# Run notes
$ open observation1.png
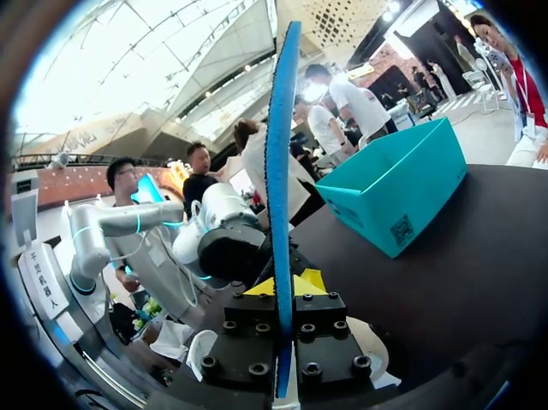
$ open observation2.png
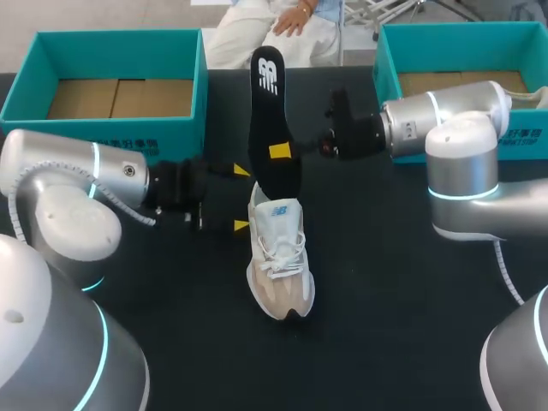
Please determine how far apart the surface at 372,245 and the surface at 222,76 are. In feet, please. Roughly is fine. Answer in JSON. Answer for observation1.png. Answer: {"estimate_ft": 21}
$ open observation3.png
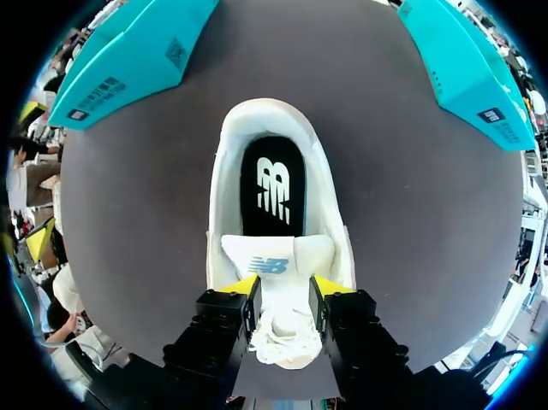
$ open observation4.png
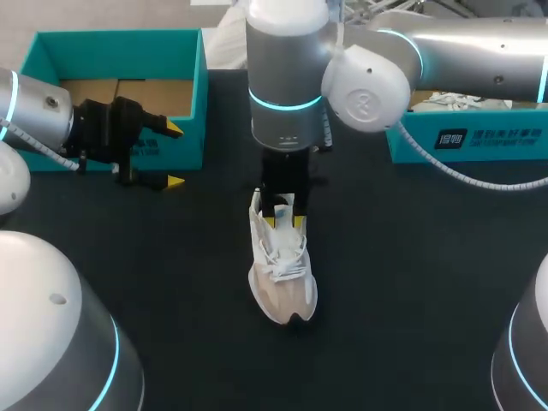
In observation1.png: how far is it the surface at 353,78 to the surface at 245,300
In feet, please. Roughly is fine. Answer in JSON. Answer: {"estimate_ft": 22}
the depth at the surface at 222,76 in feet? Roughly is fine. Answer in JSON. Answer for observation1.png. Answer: {"estimate_ft": 14}
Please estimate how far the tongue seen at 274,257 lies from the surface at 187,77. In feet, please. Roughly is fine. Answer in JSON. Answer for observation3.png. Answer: {"estimate_ft": 1}
